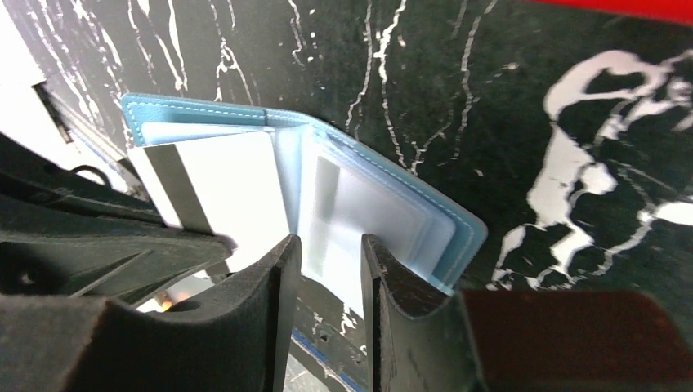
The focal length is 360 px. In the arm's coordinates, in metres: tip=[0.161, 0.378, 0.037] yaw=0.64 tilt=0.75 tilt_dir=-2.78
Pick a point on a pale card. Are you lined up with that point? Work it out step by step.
Pale card: pixel (230, 176)
Spot straight below the gripper: (348, 225)
Gap right in the image ≈ -0.045 m
Gap up in the image ≈ 0.020 m
Image right, in the arm's axes = (cos(yaw), sin(yaw)) = (cos(0.64), sin(0.64)) = (0.802, 0.597)
Image up, in the arm's axes = (-sin(yaw), cos(yaw)) = (-0.597, 0.802)
Move = gap right · image right + gap up · image up = -0.045 · (0.802, 0.597) + 0.020 · (-0.597, 0.802) = (-0.048, -0.011) m
Target = tip + move = (0.161, 0.378) + (-0.048, -0.011) = (0.113, 0.367) m
Length of the move = √((-0.048)² + (-0.011)²) = 0.049 m
Lined up (within 0.02 m)? 0.049 ≥ 0.02, so no
